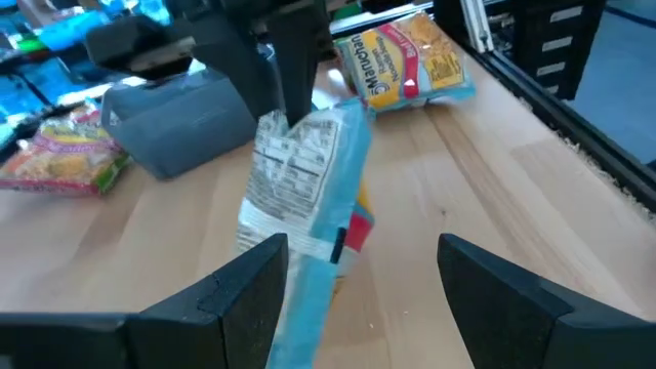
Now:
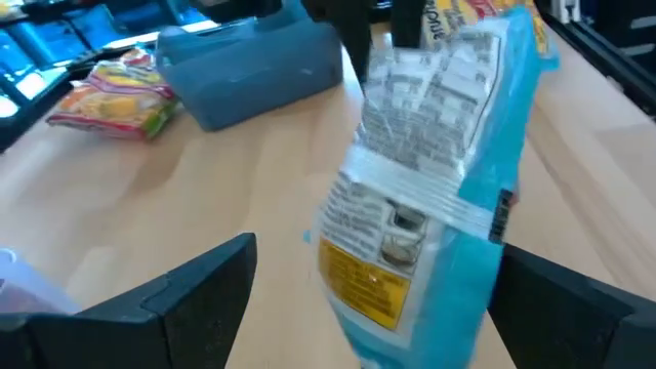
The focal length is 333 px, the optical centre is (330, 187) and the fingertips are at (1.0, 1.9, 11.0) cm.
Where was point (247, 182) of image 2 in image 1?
[199, 228]
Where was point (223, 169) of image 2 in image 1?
[177, 217]
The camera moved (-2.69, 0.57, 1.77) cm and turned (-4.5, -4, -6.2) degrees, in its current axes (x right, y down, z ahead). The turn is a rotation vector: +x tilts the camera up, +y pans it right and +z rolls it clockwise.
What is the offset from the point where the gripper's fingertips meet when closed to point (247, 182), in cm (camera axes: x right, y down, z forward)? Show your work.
In image 1: (199, 228)
Lens distortion: small
With the camera's turn undone = (199, 228) rotated by (4.5, 4, 6.2) degrees = (224, 188)
Parallax in x = 224 - 247 = -23 px
Pixels from centre = 224 - 330 = -106 px
Depth = (focal length · move right - pixels from centre · move ahead) / parallax = (333 · (-2.69) - (-106) · 1.77) / (-23) = (-895.77 - (-187.62)) / (-23) = -708.15 / (-23) = 30.8 cm
Right of the camera = (x - centre x) · depth / focal length = (247 - 330) · 30.8 / 333 = -7.7 cm
Down from the camera = (y - centre y) · depth / focal length = (182 - 187) · 30.8 / 333 = -0.5 cm
From the fingertips = (right, down, depth) - fingertips = (-7.7, -0.5, 30.8) - (1.0, 1.9, 11.0) = (-8.7, -2.4, 19.8) cm
Between the fingers? no
